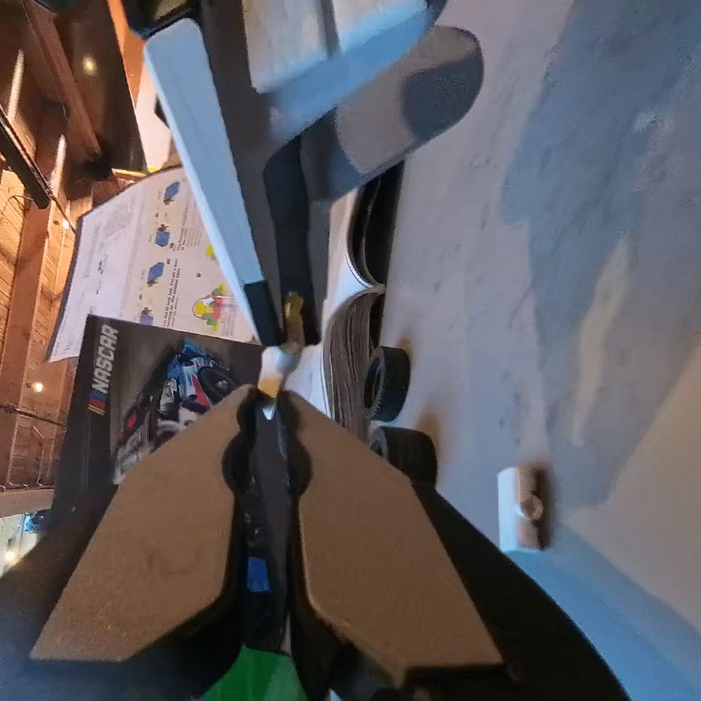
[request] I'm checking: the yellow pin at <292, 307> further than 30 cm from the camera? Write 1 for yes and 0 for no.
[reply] 0
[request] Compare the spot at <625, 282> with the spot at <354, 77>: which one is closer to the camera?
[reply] spot at <354, 77>
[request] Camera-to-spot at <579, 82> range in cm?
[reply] 17.9
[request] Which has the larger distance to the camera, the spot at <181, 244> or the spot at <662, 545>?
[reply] spot at <181, 244>
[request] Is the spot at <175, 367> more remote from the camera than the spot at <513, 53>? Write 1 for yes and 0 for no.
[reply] 1
